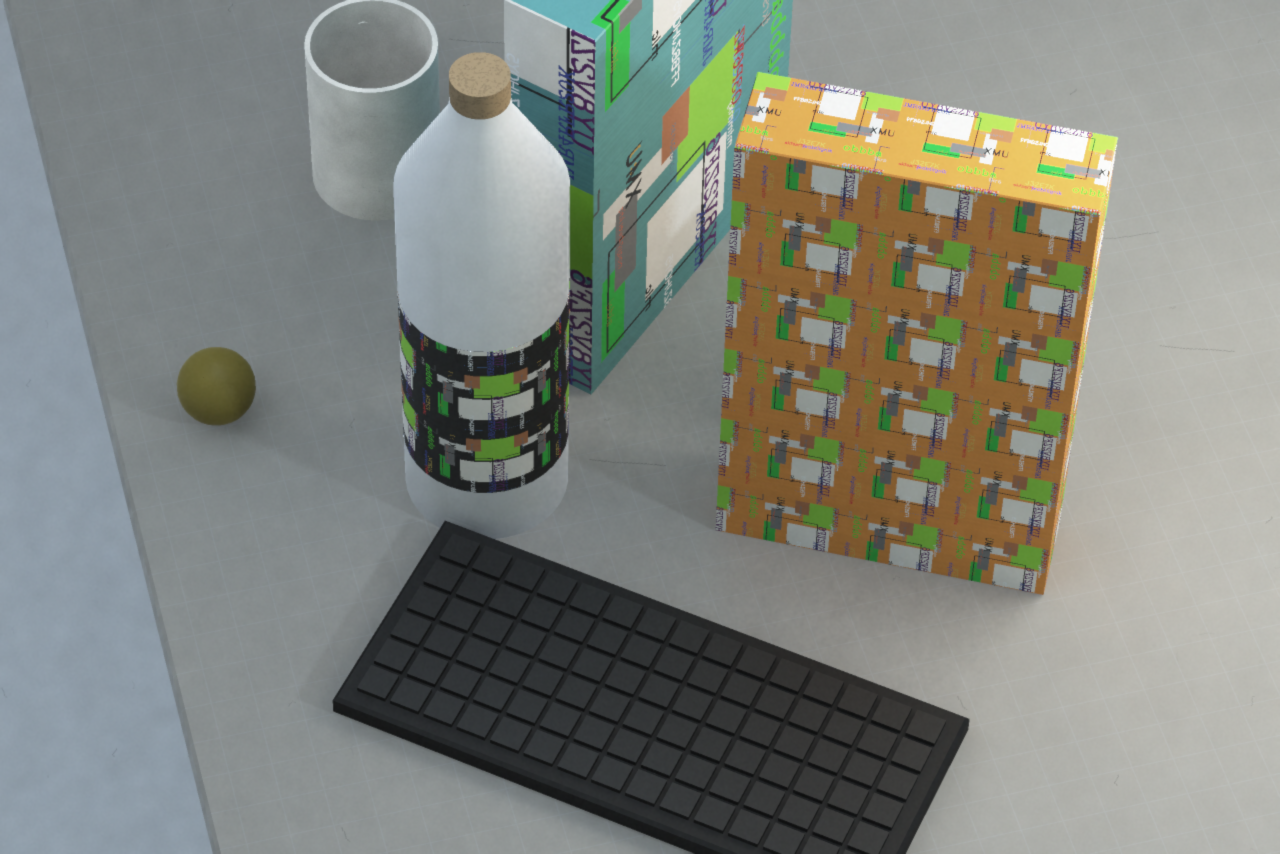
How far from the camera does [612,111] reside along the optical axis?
7.220ft

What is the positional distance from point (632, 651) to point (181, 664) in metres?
0.235

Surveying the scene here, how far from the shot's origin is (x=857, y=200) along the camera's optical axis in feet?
6.798

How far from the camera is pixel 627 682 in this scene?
221.2 cm

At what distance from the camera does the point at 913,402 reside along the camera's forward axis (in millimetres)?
2177

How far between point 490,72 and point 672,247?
1.011 ft

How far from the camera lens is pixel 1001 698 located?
2231mm

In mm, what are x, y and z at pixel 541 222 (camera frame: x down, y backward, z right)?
(-101, -2118, -49)

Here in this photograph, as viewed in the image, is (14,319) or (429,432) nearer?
(429,432)

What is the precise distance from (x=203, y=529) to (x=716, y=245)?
1.130ft

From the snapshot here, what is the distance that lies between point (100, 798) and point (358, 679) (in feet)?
3.468

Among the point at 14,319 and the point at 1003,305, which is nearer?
the point at 1003,305

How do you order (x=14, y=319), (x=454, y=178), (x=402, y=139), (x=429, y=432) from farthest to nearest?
(x=14, y=319) > (x=402, y=139) > (x=429, y=432) > (x=454, y=178)

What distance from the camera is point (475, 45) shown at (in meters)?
2.523

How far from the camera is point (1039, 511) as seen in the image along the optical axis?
2220 millimetres

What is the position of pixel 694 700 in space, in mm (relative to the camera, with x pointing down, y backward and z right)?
(141, -2206, 28)

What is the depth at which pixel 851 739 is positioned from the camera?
86.30 inches
